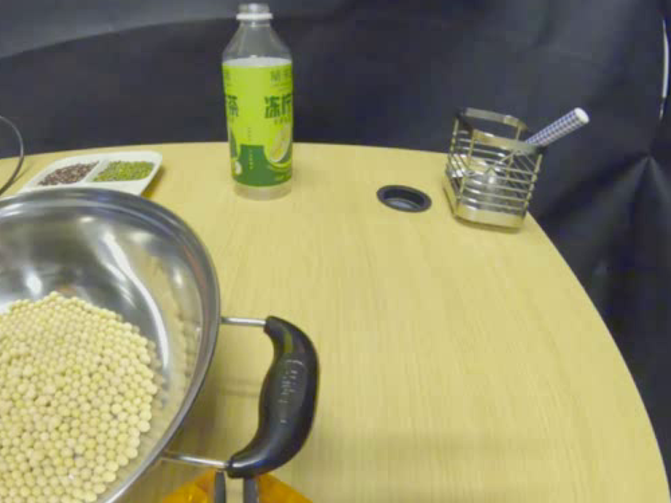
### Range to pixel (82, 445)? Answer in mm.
about 167 millimeters

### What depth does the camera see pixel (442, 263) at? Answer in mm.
about 354 millimeters

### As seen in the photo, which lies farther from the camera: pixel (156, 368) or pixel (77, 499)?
pixel (156, 368)

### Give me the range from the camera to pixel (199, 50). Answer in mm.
about 566 millimeters

